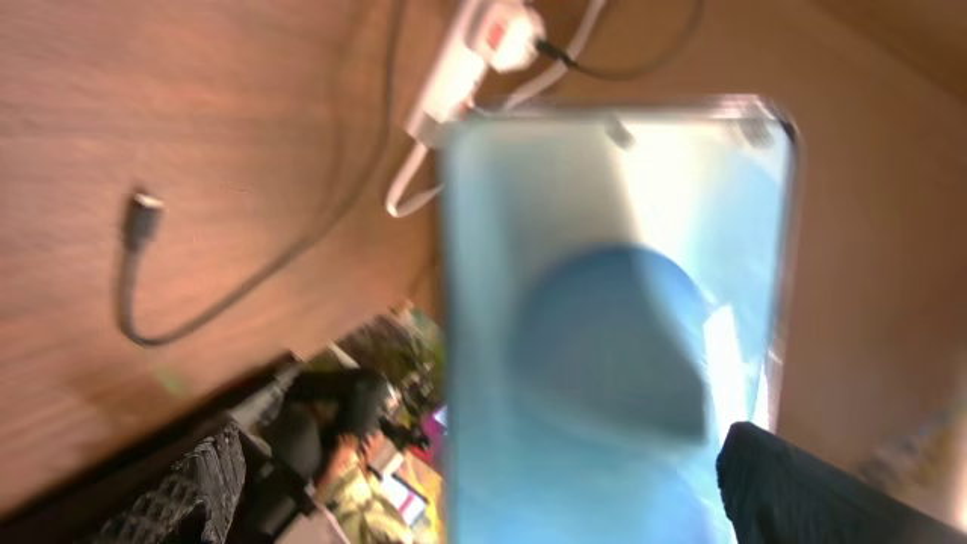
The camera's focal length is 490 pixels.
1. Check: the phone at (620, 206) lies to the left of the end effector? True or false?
false
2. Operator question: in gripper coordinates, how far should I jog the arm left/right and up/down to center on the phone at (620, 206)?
2.7 cm right; 4.2 cm up
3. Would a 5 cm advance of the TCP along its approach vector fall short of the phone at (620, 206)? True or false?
false
